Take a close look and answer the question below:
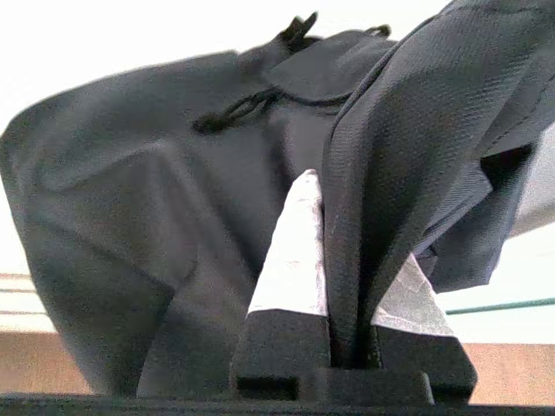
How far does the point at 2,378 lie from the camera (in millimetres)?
734

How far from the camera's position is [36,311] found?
0.736 m

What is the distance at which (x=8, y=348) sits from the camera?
28.87 inches

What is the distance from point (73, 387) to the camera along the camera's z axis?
75.7cm

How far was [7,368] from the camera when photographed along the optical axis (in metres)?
0.737

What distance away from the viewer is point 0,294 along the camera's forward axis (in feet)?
2.431
